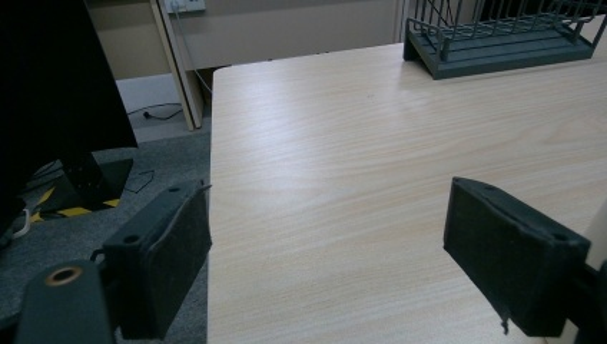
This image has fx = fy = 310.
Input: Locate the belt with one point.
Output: The camera can't see the belt from here.
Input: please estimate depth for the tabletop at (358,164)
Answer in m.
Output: 0.282 meters
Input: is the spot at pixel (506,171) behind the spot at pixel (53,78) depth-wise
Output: no
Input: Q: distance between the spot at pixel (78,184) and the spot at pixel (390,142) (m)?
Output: 1.414 meters
